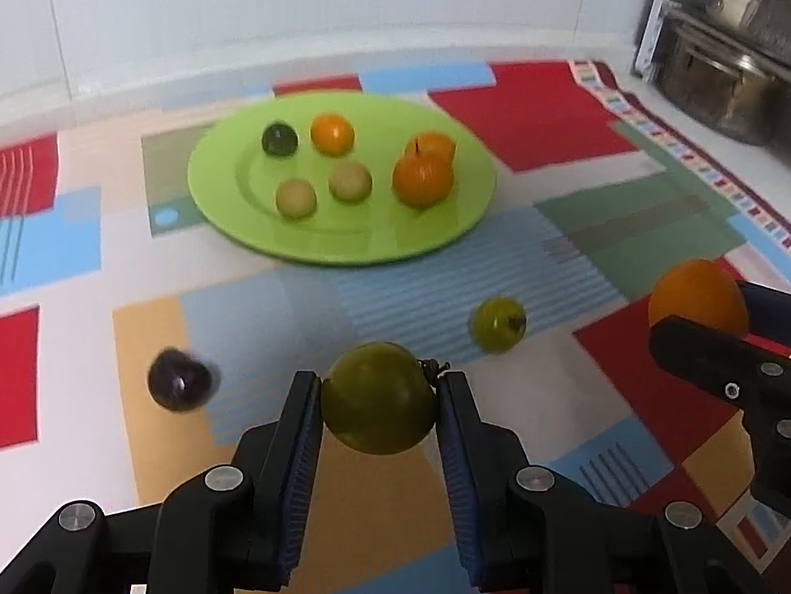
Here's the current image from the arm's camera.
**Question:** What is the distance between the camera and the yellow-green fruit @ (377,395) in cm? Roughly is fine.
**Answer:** 11 cm.

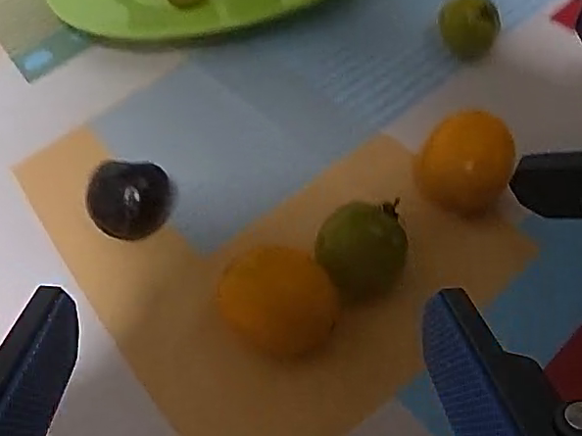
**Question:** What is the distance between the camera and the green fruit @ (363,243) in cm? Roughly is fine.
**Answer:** 17 cm.

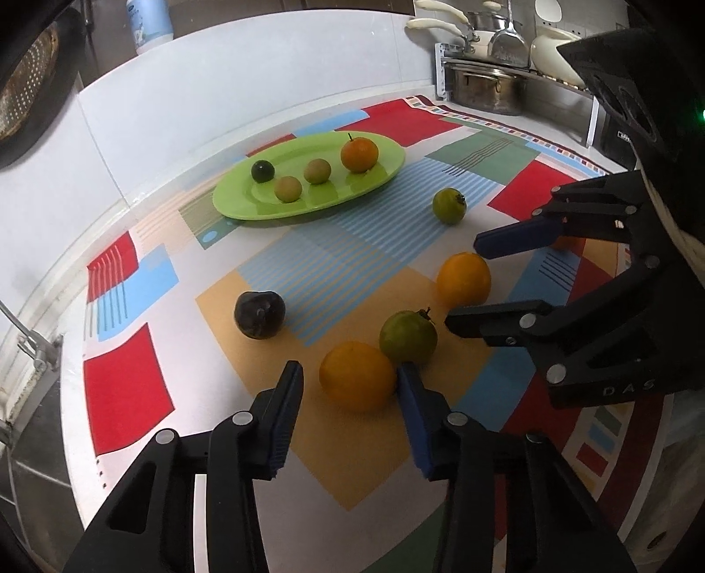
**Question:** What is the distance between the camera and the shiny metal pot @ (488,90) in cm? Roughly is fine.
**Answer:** 41 cm.

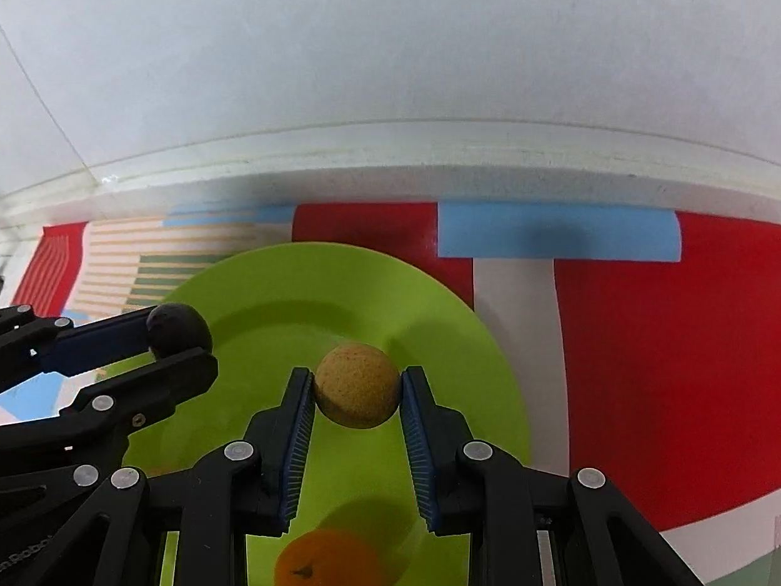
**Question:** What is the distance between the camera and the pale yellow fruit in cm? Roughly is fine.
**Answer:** 11 cm.

